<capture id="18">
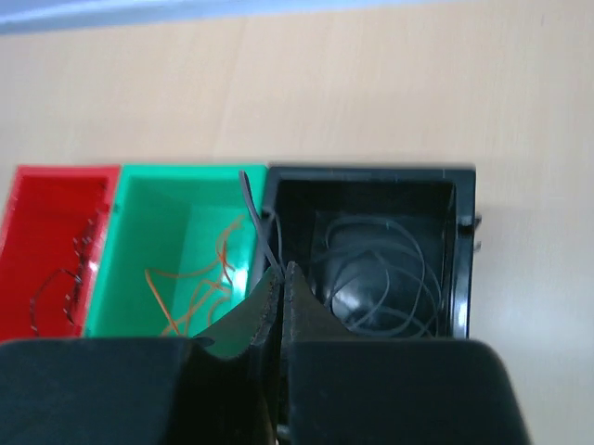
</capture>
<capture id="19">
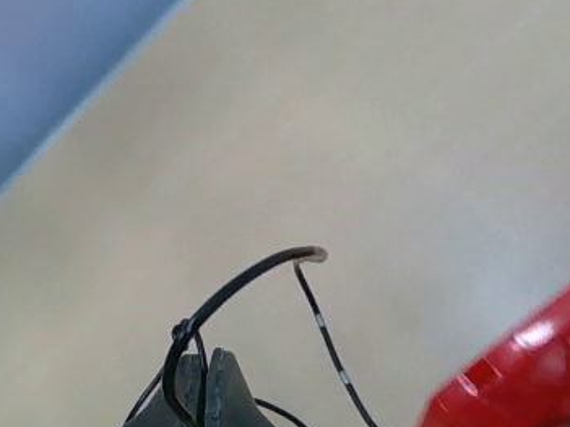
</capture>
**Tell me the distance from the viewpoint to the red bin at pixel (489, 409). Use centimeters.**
19.7 cm

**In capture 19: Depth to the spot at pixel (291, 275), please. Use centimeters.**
32.9 cm

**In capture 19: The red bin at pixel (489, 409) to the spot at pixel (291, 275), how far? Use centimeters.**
14.8 cm

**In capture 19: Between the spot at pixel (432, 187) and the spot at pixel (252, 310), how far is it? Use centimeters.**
10.8 cm

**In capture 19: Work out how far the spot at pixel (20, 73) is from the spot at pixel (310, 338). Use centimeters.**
34.2 cm

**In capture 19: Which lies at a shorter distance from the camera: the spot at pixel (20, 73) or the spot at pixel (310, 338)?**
the spot at pixel (310, 338)

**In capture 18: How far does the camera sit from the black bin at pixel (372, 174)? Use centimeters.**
22.6 cm

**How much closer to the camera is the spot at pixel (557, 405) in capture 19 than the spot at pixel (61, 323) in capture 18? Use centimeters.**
11.5 cm

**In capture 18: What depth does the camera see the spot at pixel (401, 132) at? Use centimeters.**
29.8 cm

